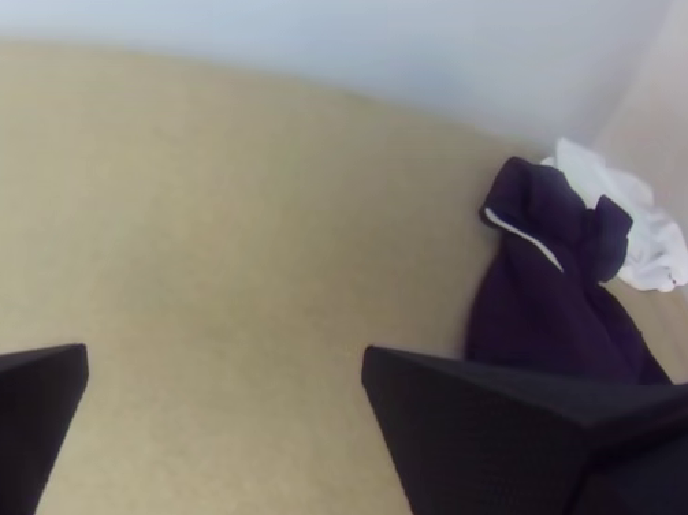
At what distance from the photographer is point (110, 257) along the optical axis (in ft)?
0.74

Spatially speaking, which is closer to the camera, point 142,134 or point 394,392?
point 394,392

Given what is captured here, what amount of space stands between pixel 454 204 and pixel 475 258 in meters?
0.07

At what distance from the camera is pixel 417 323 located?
12.01 inches

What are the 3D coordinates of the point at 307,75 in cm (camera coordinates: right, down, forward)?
(-3.9, -23.0, 56.9)

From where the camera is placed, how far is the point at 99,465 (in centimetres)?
15.5

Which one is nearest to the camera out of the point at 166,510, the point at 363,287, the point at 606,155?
the point at 166,510

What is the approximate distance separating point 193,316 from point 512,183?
1.121 feet

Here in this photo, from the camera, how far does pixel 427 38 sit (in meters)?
0.60

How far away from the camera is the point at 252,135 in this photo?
1.234ft

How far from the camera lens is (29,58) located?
0.32m

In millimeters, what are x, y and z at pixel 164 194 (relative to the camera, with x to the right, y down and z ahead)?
(-112, -40, 280)

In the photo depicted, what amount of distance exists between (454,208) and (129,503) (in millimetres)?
377

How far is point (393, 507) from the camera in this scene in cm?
20.6

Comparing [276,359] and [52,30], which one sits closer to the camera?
[276,359]

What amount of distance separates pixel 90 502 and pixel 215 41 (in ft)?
1.57

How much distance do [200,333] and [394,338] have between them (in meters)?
0.12

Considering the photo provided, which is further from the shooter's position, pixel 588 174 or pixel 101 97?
pixel 588 174

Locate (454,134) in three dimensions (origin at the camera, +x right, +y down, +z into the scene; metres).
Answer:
(0.152, -0.158, 0.602)

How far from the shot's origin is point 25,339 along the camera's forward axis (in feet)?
0.56

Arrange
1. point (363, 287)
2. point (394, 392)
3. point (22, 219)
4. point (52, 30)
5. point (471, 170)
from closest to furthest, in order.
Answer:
point (394, 392)
point (22, 219)
point (363, 287)
point (52, 30)
point (471, 170)

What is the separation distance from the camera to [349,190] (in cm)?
38.0

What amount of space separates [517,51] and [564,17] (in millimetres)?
123
